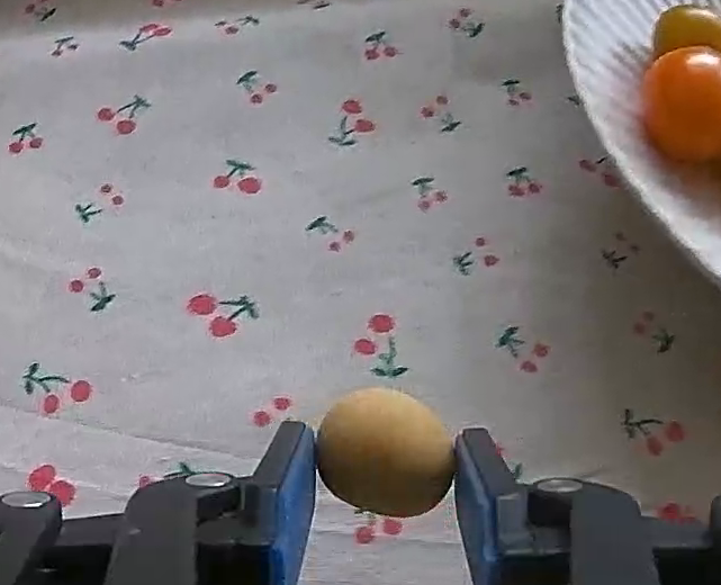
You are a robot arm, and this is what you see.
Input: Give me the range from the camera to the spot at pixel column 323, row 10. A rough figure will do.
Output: 27 centimeters
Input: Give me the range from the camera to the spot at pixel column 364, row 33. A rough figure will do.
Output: 27 centimeters
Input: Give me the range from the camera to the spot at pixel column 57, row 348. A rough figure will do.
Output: 20 centimeters
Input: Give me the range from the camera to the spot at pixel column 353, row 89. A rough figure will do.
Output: 26 centimeters
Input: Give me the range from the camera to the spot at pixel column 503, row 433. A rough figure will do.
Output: 20 centimeters
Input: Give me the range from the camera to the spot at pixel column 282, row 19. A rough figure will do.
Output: 27 centimeters
